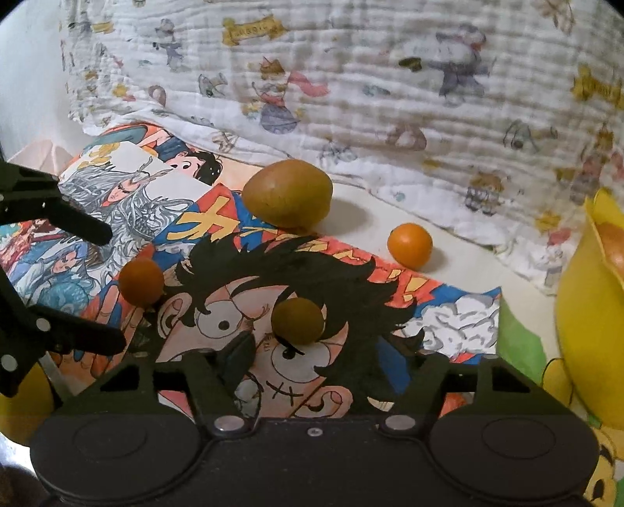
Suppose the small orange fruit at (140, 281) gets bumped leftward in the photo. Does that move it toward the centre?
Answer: no
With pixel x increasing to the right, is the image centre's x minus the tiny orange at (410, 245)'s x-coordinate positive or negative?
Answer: negative
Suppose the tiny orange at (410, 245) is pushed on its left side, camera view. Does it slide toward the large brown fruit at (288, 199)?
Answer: no
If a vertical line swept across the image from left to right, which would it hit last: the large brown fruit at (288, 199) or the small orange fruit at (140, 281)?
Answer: the large brown fruit
